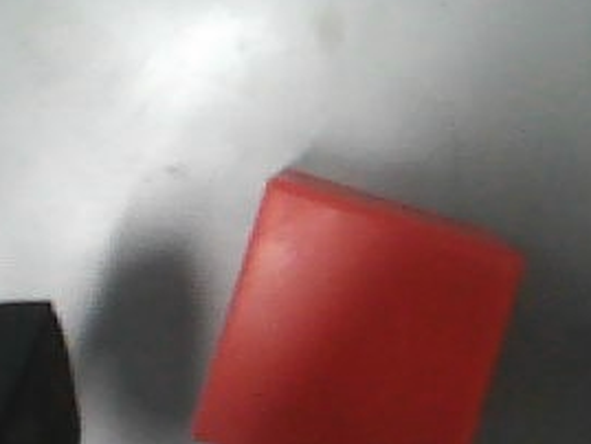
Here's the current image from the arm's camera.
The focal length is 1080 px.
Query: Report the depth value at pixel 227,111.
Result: approximately 179mm
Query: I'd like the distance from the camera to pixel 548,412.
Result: approximately 178mm
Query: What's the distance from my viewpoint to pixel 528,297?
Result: approximately 176mm
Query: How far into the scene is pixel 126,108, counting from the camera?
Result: approximately 181mm
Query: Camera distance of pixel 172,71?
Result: approximately 179mm
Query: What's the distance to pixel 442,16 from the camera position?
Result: approximately 172mm
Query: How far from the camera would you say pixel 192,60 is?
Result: approximately 178mm
